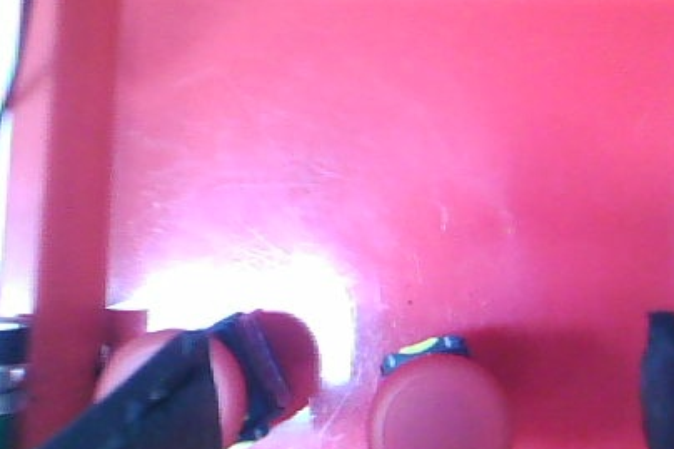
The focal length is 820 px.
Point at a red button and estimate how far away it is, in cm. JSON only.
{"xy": [441, 429], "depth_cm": 21.1}
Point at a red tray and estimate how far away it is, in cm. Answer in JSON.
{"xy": [561, 114], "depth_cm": 30.1}
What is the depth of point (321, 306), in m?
0.290
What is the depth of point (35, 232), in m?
0.262
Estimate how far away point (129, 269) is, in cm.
29.0
